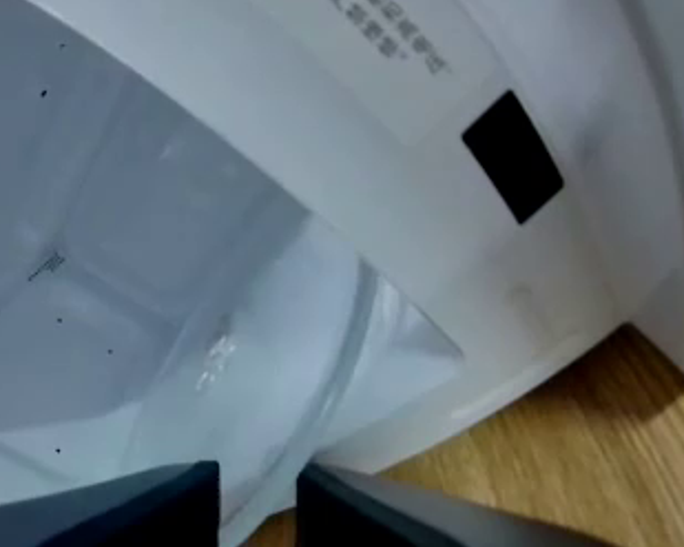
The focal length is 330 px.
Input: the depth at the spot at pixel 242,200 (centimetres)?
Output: 29cm
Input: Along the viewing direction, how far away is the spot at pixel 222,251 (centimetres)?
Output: 31cm
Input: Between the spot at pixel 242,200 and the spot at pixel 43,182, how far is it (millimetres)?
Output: 174mm
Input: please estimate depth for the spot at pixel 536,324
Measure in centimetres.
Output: 8cm
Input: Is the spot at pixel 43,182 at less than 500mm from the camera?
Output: yes
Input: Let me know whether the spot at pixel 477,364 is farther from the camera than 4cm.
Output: yes
